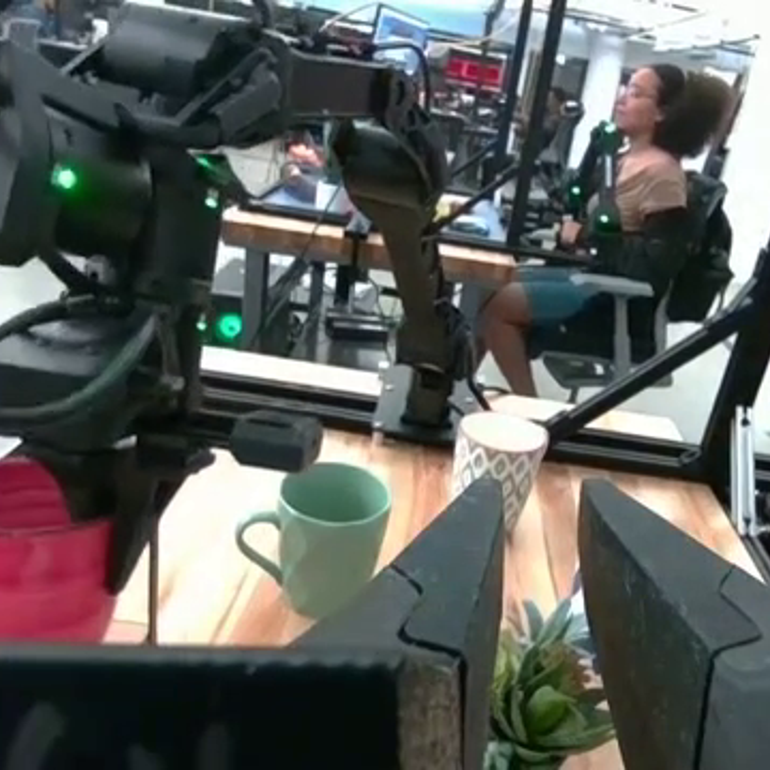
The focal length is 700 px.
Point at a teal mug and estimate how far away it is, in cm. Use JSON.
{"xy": [328, 533], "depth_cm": 50.5}
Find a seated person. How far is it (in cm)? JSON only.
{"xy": [629, 208], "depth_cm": 214.4}
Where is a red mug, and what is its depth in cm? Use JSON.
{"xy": [11, 561], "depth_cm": 30.3}
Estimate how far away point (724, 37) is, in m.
3.862
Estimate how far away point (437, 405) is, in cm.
82.5
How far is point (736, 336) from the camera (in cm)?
79.5
